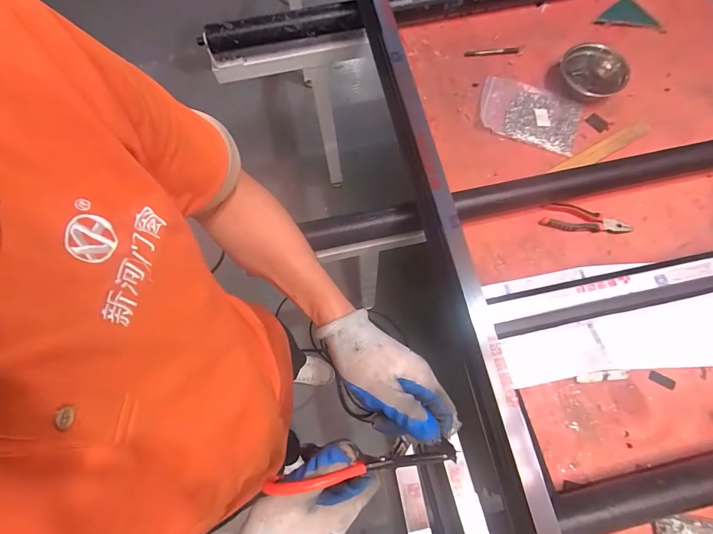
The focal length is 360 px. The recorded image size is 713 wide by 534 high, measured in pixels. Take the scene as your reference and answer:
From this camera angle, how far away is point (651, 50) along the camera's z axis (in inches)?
34.36

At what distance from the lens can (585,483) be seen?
2.083 ft

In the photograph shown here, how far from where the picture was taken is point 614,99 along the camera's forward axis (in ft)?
2.752

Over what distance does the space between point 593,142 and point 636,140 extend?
0.086 metres

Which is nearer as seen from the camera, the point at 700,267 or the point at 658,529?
the point at 700,267

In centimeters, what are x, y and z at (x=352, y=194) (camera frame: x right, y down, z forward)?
(-1.8, -33.1, 163.0)

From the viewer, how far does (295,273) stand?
0.380 meters

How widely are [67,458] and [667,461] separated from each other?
859 mm

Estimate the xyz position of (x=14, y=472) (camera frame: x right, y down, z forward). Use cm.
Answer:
(-15.9, 9.6, 16.7)

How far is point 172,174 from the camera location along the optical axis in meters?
0.307

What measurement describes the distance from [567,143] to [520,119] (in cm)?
12.1

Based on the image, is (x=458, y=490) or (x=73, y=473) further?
(x=458, y=490)

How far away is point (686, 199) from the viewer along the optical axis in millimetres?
773

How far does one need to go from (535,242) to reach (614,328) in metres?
0.222

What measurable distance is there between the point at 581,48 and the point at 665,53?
0.698 feet

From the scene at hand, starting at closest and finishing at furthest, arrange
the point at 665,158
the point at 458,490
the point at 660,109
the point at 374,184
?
the point at 458,490 → the point at 665,158 → the point at 660,109 → the point at 374,184

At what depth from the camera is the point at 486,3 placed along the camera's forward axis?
91.9cm

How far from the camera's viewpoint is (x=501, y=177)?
82.2 centimetres

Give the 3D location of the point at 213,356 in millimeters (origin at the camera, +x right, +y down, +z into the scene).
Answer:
(-123, 78, 311)

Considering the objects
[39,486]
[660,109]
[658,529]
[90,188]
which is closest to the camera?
[39,486]

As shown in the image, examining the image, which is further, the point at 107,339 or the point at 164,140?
the point at 164,140

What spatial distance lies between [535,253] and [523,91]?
40.8 cm

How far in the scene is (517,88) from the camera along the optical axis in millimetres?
879
